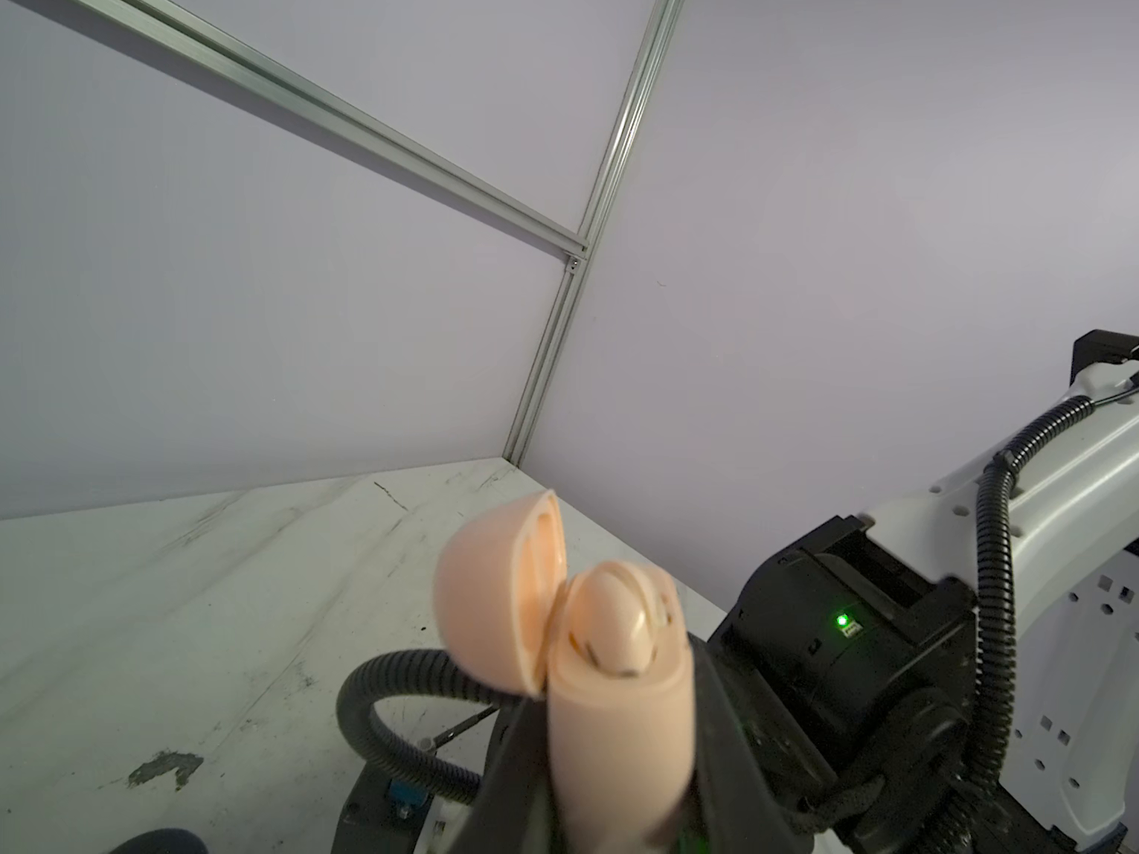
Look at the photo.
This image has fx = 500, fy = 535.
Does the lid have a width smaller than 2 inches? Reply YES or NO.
YES
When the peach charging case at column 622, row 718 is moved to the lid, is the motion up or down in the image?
up
